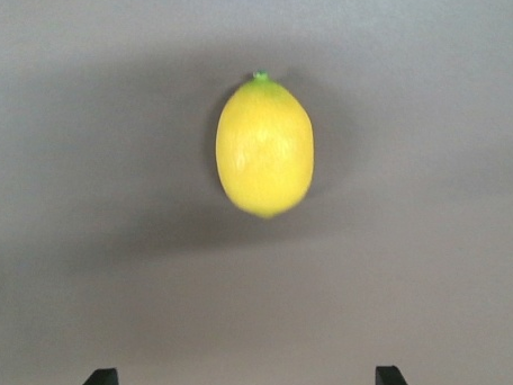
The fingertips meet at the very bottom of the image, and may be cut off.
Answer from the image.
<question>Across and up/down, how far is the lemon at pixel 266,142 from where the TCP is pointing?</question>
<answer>0.5 cm to the right / 9.1 cm up.</answer>
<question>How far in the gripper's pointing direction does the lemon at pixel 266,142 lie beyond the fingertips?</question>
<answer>10.2 cm.</answer>
